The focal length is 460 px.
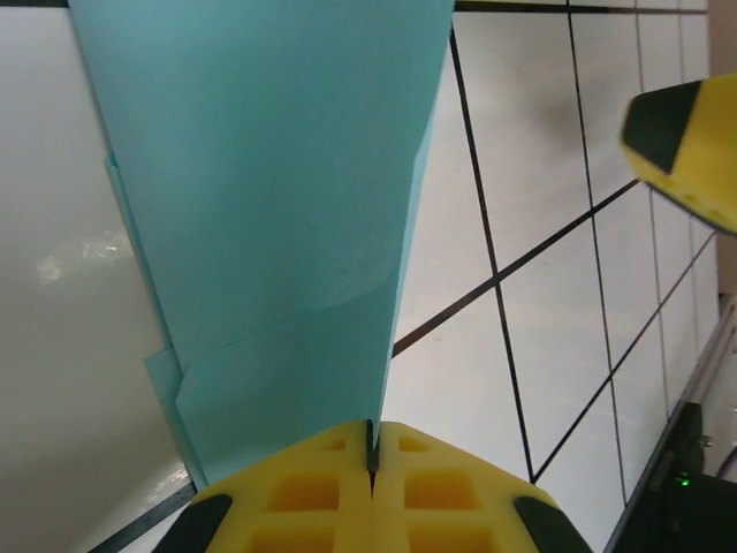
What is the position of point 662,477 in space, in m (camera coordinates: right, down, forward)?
(0.218, 0.146, 0.331)

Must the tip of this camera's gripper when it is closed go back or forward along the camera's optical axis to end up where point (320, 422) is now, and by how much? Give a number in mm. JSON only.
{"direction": "forward", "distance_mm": 26}

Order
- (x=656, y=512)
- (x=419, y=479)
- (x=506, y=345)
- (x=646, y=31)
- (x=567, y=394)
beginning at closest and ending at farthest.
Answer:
1. (x=419, y=479)
2. (x=506, y=345)
3. (x=567, y=394)
4. (x=646, y=31)
5. (x=656, y=512)

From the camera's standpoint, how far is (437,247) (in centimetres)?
15.6

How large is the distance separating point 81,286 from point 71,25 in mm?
48

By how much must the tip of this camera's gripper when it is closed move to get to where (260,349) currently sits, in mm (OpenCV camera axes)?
(-27, -17, 16)

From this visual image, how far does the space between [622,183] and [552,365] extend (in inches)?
5.17

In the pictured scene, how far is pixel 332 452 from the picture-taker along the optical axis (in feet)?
0.25

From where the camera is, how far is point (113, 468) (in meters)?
0.09

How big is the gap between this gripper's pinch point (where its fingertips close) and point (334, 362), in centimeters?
3.1

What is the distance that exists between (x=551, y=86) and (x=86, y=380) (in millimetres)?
213

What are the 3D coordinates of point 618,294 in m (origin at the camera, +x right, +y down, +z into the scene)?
(0.154, 0.009, 0.276)

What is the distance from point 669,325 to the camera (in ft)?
1.16

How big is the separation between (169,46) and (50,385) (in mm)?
70

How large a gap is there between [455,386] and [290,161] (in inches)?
3.98

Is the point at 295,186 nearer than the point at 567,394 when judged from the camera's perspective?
Yes

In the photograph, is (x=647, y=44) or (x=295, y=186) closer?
(x=295, y=186)

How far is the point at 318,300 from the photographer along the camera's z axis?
0.385 ft

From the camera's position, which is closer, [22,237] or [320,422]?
[22,237]

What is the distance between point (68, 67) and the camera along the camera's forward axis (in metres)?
0.08

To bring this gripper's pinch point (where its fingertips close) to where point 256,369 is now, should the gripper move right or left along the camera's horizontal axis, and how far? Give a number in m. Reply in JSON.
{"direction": "left", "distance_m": 0.028}

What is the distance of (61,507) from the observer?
8.4 cm

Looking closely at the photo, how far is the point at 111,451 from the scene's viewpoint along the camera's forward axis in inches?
3.53

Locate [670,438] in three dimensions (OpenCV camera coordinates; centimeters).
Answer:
(24.2, 12.6, 35.8)

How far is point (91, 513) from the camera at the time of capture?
0.09 meters

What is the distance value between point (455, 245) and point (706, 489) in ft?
1.01

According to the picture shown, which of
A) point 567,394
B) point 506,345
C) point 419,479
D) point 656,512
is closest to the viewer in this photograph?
point 419,479
